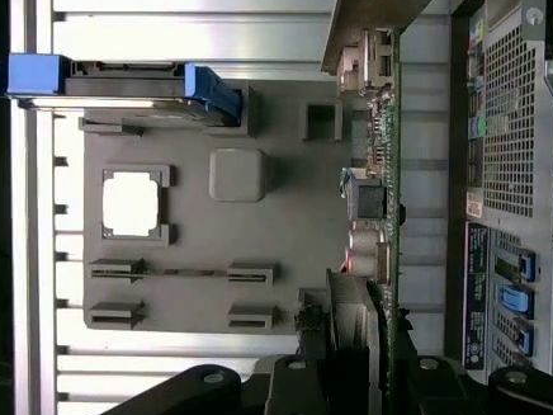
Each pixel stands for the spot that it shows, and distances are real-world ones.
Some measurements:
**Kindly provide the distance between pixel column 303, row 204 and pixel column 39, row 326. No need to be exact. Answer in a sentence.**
The distance is about 247 mm.

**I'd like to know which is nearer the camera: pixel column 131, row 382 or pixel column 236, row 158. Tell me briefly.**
Going with pixel column 236, row 158.

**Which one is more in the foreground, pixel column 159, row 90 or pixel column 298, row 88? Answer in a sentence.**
Pixel column 159, row 90 is closer.

